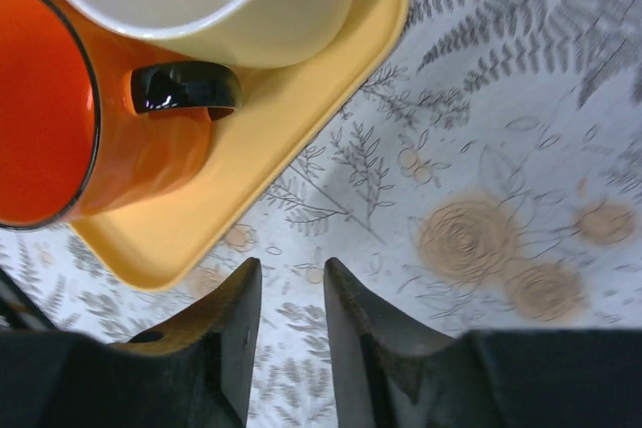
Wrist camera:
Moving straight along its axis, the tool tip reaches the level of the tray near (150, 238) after six centimetres.
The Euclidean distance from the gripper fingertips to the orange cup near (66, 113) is fourteen centimetres.
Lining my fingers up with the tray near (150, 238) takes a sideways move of nine centimetres left.
